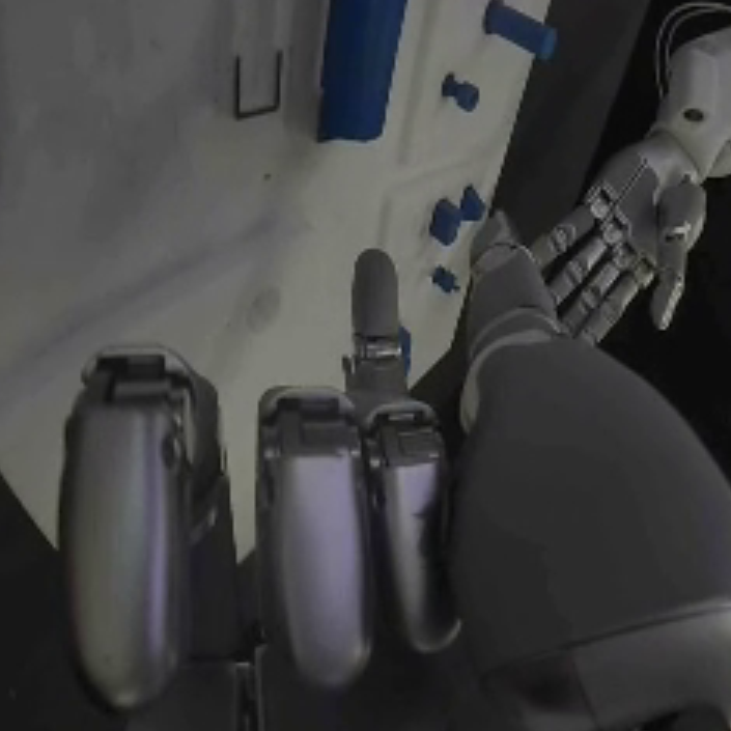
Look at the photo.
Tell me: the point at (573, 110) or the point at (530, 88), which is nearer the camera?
The point at (530, 88).
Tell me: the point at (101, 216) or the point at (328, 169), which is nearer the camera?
The point at (101, 216).
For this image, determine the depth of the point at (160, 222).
~0.148 metres.
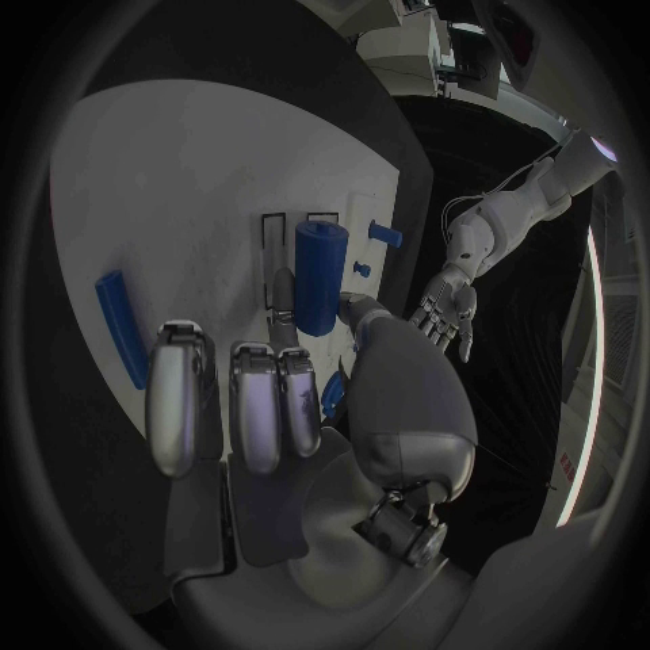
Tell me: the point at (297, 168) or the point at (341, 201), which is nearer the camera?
The point at (297, 168).
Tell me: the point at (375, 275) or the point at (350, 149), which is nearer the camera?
The point at (350, 149).
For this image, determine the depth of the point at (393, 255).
~0.369 metres.
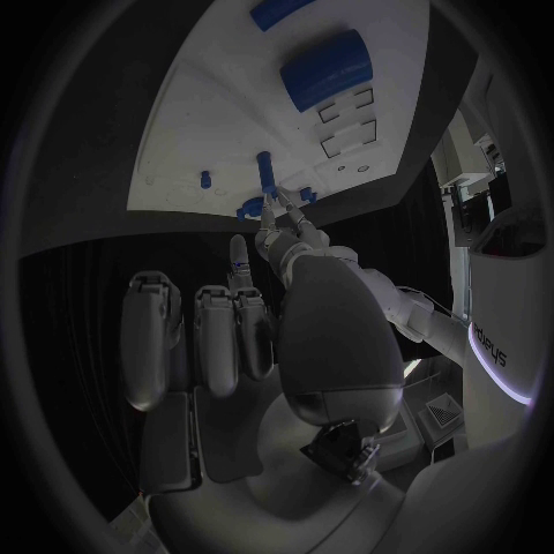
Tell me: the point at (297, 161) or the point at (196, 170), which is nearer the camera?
The point at (196, 170).
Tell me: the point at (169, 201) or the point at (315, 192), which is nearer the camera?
The point at (169, 201).
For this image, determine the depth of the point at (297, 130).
~0.151 metres.
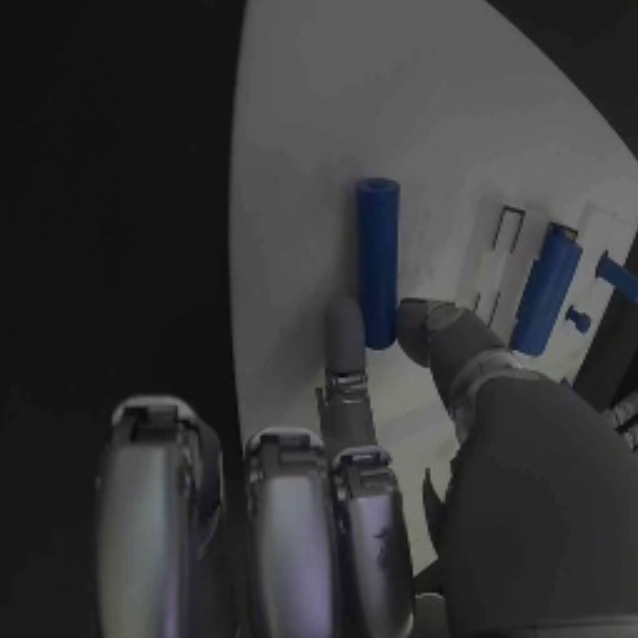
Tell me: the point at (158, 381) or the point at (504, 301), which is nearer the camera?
The point at (158, 381).
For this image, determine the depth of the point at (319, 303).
~0.141 metres.
